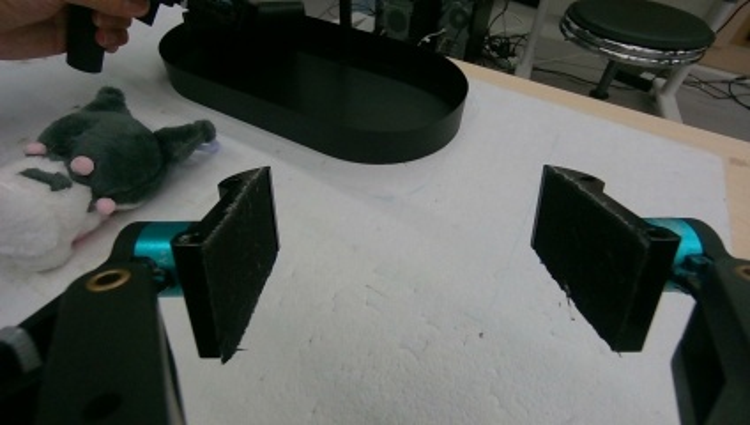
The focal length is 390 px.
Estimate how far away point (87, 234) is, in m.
0.23
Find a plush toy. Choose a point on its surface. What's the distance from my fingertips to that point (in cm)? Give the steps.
Where the fingertips would meet: pixel (404, 241), depth ≈ 11.2 cm
Plush toy: pixel (89, 172), depth ≈ 20.9 cm
Forward = object depth - fingertip depth = 20.9 - 11.2 = 9.7 cm
Right of the fingertips ≈ -16.5 cm
Down from the fingertips ≈ -3.1 cm
Total distance = √(forward² + right² + down²) = √(9.7² + (-16.5)² + (-3.1)²) = 19.4 cm
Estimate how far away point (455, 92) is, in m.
0.34
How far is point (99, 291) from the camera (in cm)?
6.6
